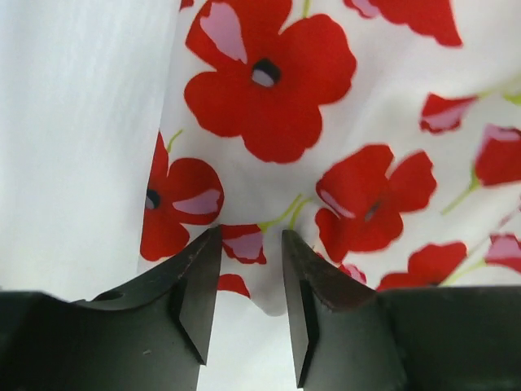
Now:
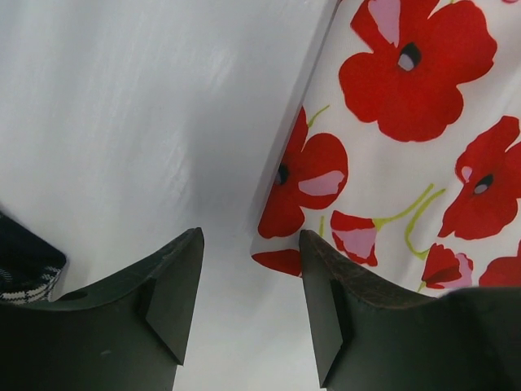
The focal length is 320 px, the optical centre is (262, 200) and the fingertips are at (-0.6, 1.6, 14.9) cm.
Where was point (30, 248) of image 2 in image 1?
out of view
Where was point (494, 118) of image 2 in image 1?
[354, 143]
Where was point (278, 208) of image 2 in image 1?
[157, 230]
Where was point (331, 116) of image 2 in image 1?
[188, 140]
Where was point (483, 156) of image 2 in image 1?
[360, 184]
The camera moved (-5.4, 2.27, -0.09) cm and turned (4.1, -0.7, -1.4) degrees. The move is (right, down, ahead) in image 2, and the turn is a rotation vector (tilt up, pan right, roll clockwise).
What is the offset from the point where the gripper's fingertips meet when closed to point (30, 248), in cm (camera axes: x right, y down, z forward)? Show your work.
Same point in image 1: out of view, so can't triangulate
Depth by eye ≈ 16.2 cm
Right of the camera ≈ -12.0 cm
Down from the camera ≈ 2.5 cm
Offset = (right, down, depth) - fingertips = (-12.0, 2.5, 16.2) - (-0.6, 1.6, 14.9) = (-11.4, 0.9, 1.3) cm
Would the fingertips close on that exact spot? no
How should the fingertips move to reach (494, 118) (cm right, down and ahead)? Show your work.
Same point in image 1: (354, 143)
Lens distortion: small
With the camera's turn undone = (354, 143) rotated by (-4.1, 0.7, 1.4) degrees = (358, 168)
Disparity in x = 358 - 494 = -136 px
Pixels from centre = 358 - 262 = 96 px
Depth = (focal length * move right - pixels from centre * move ahead) / disparity = (320 * (-5.4) - 96 * (-0.09)) / (-136) = (-1728 - (-8.64)) / (-136) = -1719.36 / (-136) = 12.6 cm
Right of the camera ≈ 9.3 cm
Down from the camera ≈ -3.3 cm
Offset = (right, down, depth) - fingertips = (9.3, -3.3, 12.6) - (-0.6, 1.6, 14.9) = (9.9, -4.9, -2.3) cm
Would the fingertips close on that exact spot? no
